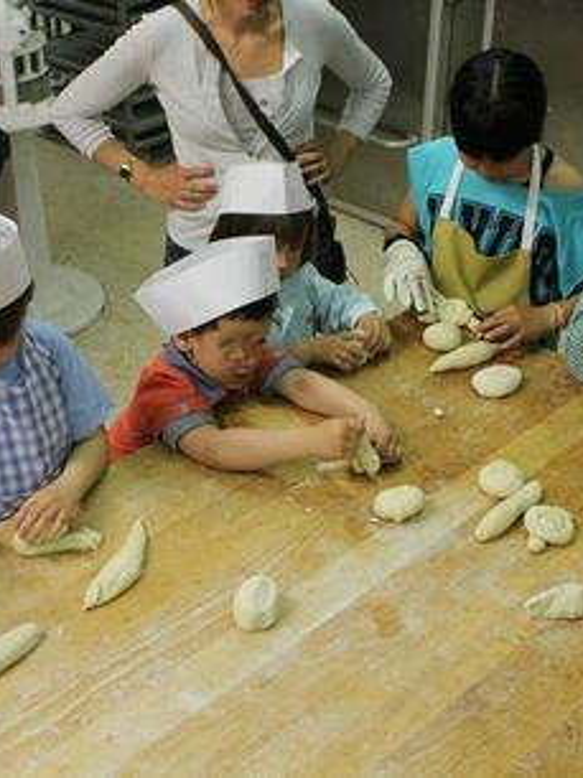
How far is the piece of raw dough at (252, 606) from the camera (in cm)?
125.8
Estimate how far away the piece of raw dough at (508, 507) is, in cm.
140.9
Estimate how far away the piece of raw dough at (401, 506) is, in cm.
142.3
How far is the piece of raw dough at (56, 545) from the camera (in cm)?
136.4
